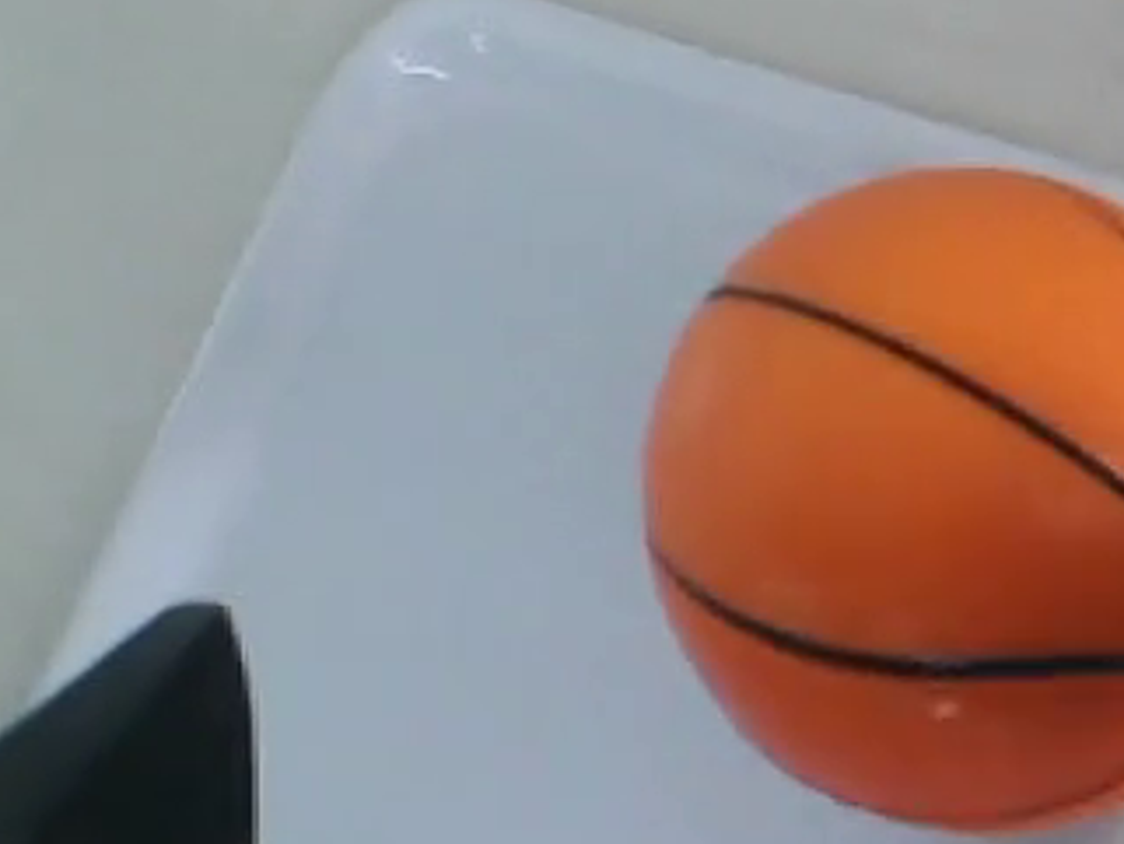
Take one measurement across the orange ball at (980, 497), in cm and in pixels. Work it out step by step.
True size: about 5.6 cm
Opposite edges: (865, 810), (1093, 192)
Size in pixels = sqrt((1093 - 865)^2 + (810 - 192)^2) = 659 px
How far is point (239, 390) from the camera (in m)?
0.291
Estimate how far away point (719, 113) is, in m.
0.247
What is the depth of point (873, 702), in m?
0.135
